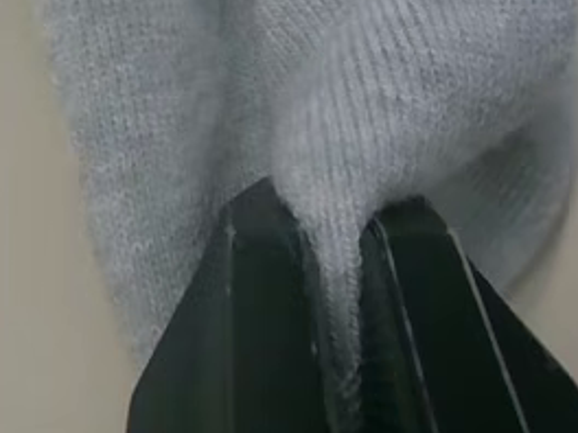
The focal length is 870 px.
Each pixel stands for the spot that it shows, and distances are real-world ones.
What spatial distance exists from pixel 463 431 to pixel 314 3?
5.0cm

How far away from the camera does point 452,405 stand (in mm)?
64

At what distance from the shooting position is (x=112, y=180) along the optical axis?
0.09 m

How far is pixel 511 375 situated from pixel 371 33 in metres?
0.04

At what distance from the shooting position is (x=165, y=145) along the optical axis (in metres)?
0.09

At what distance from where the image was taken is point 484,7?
0.279 feet

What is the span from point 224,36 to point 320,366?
0.159 feet

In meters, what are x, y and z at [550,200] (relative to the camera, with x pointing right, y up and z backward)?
(0.031, 0.002, -0.105)

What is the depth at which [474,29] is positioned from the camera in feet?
0.28

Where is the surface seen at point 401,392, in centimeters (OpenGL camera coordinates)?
(0.8, -1.3, -6.7)

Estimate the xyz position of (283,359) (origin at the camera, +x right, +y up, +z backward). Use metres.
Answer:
(-0.001, -0.010, -0.065)

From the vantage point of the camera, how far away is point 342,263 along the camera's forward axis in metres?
0.08

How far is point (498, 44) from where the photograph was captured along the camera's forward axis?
0.278 feet

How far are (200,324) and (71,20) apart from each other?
43 millimetres

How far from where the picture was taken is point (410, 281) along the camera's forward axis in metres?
0.07

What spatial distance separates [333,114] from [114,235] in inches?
1.13

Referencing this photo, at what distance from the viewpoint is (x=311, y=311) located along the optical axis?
69mm
